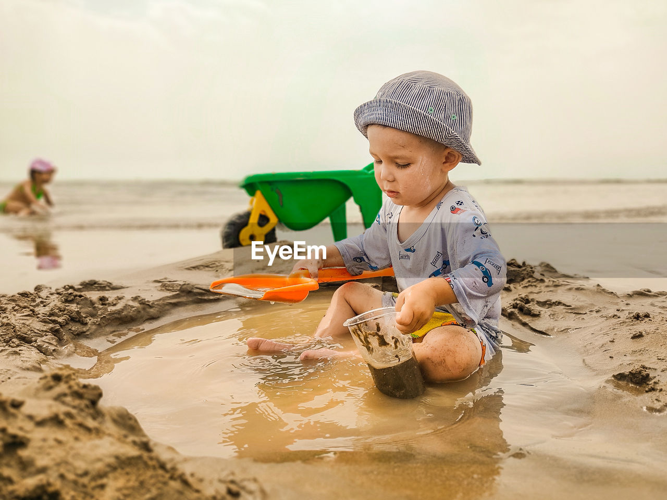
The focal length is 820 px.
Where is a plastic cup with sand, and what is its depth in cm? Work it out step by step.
Position in the image: (387, 352)
Edges: (363, 312), (412, 397)
Size in the image = √((412 − 363)² + (397 − 312)²) = 98 px
True size ≈ 14.4 cm
Distance = focal length × true size ÷ size in the image = 820 × 14.4 ÷ 98 = 120.5 cm
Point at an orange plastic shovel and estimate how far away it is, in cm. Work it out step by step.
Position in the image: (286, 283)
Edges: (211, 290), (393, 273)
Size in the image = √((393 − 211)² + (290 − 273)²) = 183 px
True size ≈ 35.0 cm
Distance = focal length × true size ÷ size in the image = 820 × 35.0 ÷ 183 = 156.8 cm
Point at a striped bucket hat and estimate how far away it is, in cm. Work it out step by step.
Position in the image: (422, 110)
Edges: (363, 103), (471, 123)
Size in the image = √((471 − 363)² + (123 − 103)²) = 110 px
True size ≈ 17.6 cm
Distance = focal length × true size ÷ size in the image = 820 × 17.6 ÷ 110 = 131.2 cm
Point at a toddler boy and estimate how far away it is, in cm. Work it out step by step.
Position in the image: (421, 234)
Edges: (416, 71), (426, 378)
Size in the image = √((426 − 416)² + (378 − 71)²) = 307 px
True size ≈ 50.1 cm
Distance = focal length × true size ÷ size in the image = 820 × 50.1 ÷ 307 = 133.8 cm
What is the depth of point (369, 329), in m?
1.228
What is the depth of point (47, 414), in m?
0.905
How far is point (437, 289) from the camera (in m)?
1.210
